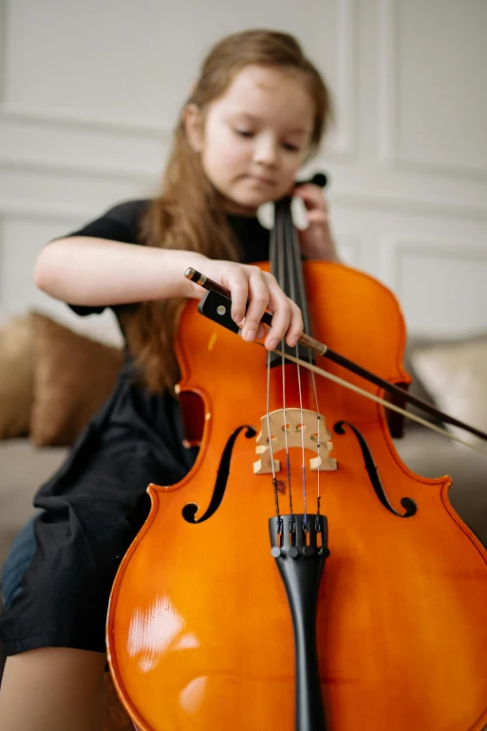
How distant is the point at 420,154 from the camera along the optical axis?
6.66ft

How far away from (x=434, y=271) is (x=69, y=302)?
1.59 m

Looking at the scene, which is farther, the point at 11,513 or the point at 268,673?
the point at 11,513

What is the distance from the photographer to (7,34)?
1671mm

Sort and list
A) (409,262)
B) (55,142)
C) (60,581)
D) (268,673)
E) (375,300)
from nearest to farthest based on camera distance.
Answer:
(268,673)
(60,581)
(375,300)
(55,142)
(409,262)

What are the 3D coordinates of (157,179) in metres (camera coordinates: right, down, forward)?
(-0.26, -0.55, 1.74)

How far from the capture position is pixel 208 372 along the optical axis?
0.63 metres

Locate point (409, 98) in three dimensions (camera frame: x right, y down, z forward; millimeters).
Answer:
(572, -919, 2016)

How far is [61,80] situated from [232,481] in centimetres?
161

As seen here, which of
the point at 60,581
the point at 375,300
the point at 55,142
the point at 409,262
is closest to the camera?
the point at 60,581

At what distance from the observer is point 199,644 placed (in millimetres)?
372

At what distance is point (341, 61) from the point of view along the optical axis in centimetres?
196

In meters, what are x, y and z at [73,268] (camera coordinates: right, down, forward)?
(-0.20, -0.11, 0.68)

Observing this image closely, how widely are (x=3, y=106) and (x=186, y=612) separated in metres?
1.68

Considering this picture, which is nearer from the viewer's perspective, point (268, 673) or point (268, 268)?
point (268, 673)

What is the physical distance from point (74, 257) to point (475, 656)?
0.55 meters

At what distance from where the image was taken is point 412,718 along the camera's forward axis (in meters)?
0.35

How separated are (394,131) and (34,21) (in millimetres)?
1169

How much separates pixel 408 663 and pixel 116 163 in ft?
5.41

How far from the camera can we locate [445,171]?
2042mm

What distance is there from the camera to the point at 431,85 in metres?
2.03

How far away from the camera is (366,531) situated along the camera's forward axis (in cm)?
44

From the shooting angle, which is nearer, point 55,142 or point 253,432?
point 253,432
